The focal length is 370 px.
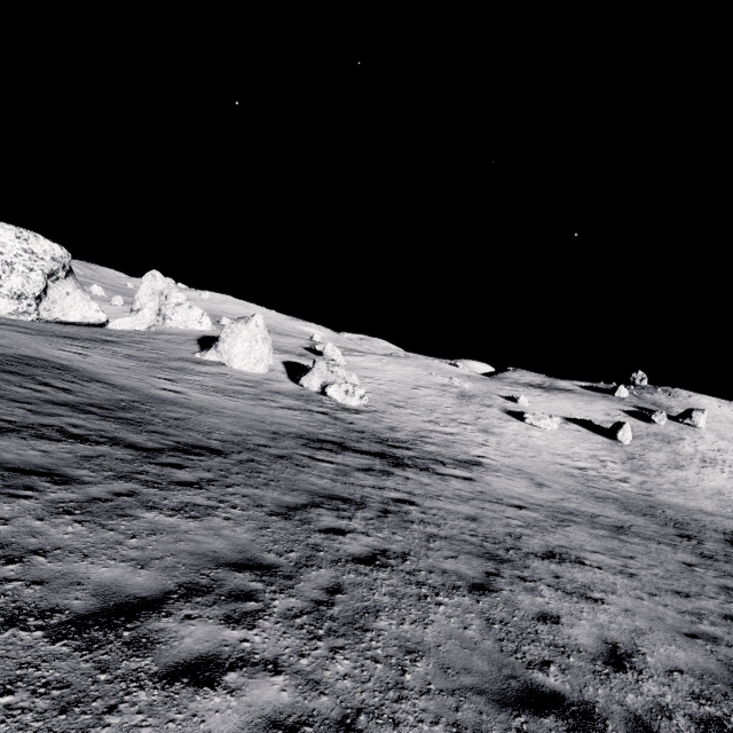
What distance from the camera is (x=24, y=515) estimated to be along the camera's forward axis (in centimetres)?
511

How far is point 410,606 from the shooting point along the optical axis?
5.64 meters

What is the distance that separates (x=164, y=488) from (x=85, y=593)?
3323mm

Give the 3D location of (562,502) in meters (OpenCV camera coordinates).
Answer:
(9.11, 6.30, 17.00)

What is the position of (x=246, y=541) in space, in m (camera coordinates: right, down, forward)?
(-2.01, 2.94, 6.16)

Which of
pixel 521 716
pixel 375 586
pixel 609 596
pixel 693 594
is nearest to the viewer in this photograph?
pixel 521 716

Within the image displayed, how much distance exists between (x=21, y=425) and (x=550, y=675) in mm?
11232

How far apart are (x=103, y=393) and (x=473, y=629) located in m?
14.2

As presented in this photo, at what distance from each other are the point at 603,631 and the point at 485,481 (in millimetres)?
10415

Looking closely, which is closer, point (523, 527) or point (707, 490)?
point (523, 527)

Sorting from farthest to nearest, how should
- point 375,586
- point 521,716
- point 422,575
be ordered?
1. point 422,575
2. point 375,586
3. point 521,716

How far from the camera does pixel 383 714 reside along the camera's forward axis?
12.0 feet

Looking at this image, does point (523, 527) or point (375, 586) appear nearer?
point (375, 586)

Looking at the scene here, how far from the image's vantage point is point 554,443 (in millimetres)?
33812

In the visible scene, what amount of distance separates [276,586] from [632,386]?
8297cm

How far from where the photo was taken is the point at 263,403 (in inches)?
789

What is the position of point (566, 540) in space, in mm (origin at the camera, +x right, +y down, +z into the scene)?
(6199, 5382, 11367)

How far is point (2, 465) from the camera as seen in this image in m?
6.32

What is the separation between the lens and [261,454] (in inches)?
455

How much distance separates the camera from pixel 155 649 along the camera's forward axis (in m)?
3.61

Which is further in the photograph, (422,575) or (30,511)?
(422,575)

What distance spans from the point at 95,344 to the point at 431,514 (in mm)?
25683

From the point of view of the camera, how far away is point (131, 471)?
7.60 meters
